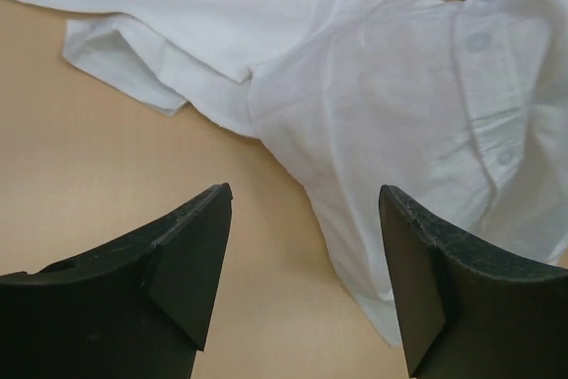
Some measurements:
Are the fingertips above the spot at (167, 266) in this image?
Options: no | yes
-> yes
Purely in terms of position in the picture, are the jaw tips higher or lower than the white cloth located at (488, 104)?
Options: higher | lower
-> lower
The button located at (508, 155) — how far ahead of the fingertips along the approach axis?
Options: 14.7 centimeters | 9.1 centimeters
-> 9.1 centimeters
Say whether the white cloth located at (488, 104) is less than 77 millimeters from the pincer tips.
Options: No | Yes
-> No
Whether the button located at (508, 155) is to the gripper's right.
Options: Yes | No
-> Yes
